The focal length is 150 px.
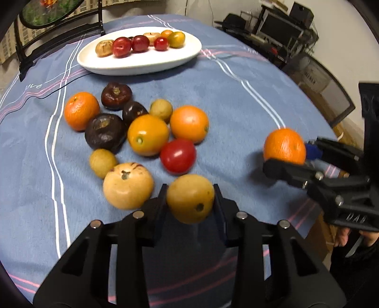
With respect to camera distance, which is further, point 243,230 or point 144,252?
point 144,252

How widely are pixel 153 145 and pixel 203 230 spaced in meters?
0.083

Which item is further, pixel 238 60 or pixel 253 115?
pixel 238 60

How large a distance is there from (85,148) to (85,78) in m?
0.151

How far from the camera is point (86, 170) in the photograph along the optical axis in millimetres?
117

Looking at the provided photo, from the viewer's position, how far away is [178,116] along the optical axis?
0.133 meters

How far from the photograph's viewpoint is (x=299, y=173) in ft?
0.279

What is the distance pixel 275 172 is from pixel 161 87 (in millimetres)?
177

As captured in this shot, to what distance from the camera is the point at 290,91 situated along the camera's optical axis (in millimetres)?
264

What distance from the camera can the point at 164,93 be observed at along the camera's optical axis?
0.600 feet

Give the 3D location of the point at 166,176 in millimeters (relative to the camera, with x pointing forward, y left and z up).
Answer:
(130, 21, -24)

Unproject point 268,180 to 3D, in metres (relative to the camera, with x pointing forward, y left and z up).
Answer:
(0.144, -0.088, -0.033)

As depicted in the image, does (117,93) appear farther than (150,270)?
Yes

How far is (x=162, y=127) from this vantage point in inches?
4.82

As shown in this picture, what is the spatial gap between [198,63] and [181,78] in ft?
0.232

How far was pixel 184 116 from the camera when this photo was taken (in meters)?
0.132

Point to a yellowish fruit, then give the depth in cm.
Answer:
(190, 198), 9.4 cm

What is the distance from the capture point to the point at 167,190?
0.107 m
